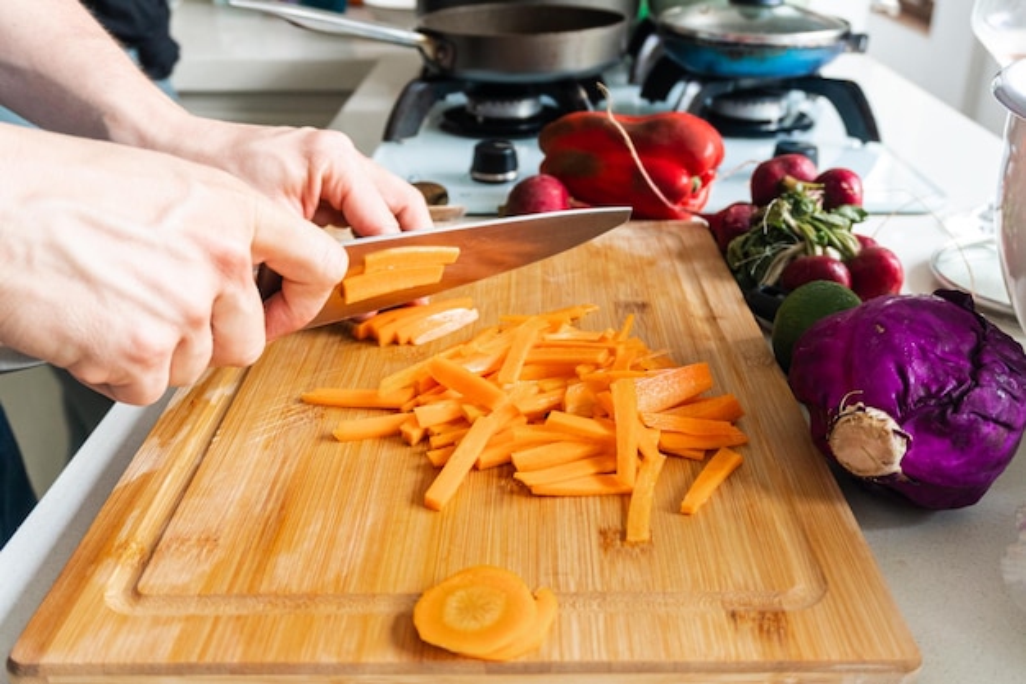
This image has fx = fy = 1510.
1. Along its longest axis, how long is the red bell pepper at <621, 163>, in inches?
About 4.9 inches.
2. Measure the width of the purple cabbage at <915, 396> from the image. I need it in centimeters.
About 12.1 centimeters.
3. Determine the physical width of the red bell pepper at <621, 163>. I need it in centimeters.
About 7.3 centimeters.
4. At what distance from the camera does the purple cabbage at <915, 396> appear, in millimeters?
About 745 millimeters.
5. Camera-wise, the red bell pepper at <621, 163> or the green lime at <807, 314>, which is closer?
The green lime.
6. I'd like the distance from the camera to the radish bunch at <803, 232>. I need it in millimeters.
About 952 millimeters.
